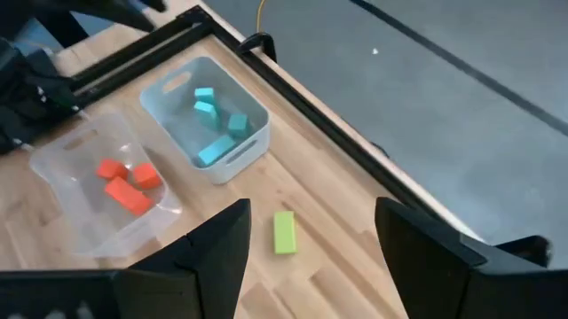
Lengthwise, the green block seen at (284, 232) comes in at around 0.063 m.
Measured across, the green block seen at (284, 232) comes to 0.033 m.
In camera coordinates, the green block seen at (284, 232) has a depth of 0.424 m.
